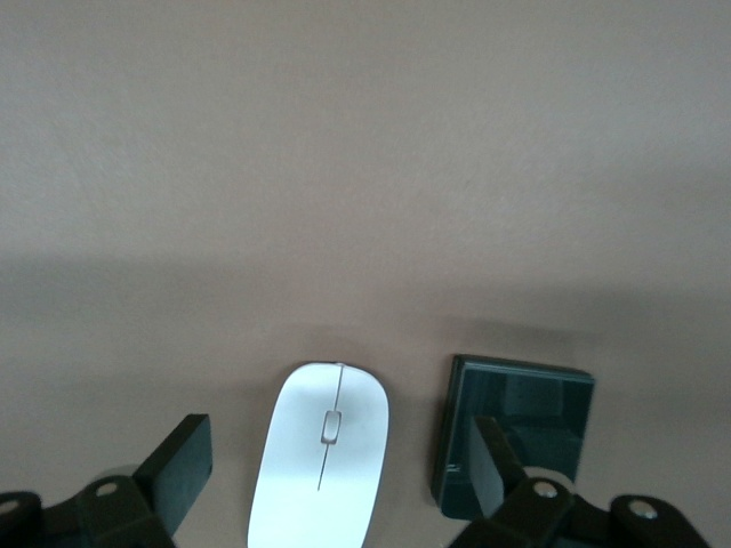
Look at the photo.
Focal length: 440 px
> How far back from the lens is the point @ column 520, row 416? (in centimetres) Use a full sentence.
From the lens, the point @ column 520, row 416 is about 21.1 centimeters away.
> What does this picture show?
A white computer mouse and a dark, shiny rectangular object lie on a plain greyish-beige surface, with black gripper fingers at the bottom of the view.
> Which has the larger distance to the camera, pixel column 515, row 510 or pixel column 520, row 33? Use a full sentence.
Ranking pixel column 515, row 510 and pixel column 520, row 33 by depth, the farther comes out as pixel column 520, row 33.
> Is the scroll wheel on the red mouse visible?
Yes, but the mouse is white.
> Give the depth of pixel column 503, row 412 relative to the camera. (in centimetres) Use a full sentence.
The z-distance from the camera to pixel column 503, row 412 is 21.0 centimeters.
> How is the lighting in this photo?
The lighting is dim and uneven, with soft shadows across the surface.
